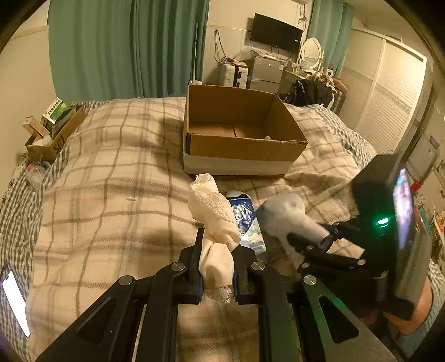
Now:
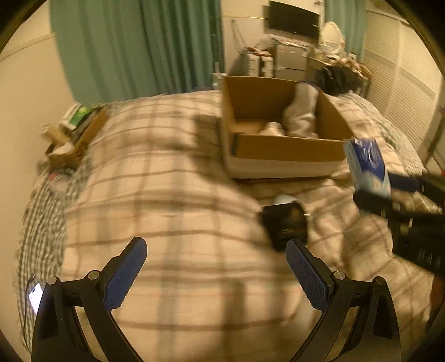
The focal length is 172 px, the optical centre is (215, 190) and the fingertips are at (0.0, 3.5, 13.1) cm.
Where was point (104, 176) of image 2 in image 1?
[78, 165]
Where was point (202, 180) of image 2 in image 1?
[161, 172]
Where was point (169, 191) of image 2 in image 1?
[133, 179]
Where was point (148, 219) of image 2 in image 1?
[113, 201]
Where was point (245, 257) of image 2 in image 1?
[192, 236]
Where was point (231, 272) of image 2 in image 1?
[178, 246]
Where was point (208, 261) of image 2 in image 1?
[160, 236]
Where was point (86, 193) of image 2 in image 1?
[62, 180]
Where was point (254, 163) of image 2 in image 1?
[206, 160]
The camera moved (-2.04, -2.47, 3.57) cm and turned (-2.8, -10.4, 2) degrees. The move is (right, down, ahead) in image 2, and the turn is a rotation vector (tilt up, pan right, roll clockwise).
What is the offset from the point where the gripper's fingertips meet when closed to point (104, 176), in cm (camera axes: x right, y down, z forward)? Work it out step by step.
Same point in image 1: (78, 165)
Lens distortion: too large to triangulate
Depth by eye ≈ 22.7 cm
Right of the camera ≈ -17.5 cm
Down from the camera ≈ -2.3 cm
From the fingertips = (right, down, depth) − fingertips = (-17.5, -2.3, 22.7) − (0.0, 3.5, 13.1) = (-17.5, -5.8, 9.6) cm
Is that point where the fingertips would close? no
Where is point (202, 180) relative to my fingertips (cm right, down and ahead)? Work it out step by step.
Same point in image 1: (161, 172)
Lens distortion: small
With the camera's turn undone = (161, 172) rotated by (2.8, 10.4, -2) degrees = (193, 166)
Disparity in y = 166 − 180 = -14 px
Pixels from centre = 166 − 190 = -24 px
Depth = (focal length × move down − pixels from centre × move ahead) / disparity = (172 × (-2.47) − (-24) × 3.57) / (-14) = (-424.84 − (-85.68)) / (-14) = -339.16 / (-14) = 24.2 cm
Right of the camera = (x − centre x) × depth / focal length = (202 − 215) × 24.2 / 172 = -1.8 cm
Down from the camera = (y − centre y) × depth / focal length = (180 − 190) × 24.2 / 172 = -1.4 cm
From the fingertips = (right, down, depth) − fingertips = (-1.8, -1.4, 24.2) − (0.0, 3.5, 13.1) = (-1.8, -4.9, 11.1) cm
Is that point where the fingertips would close? no
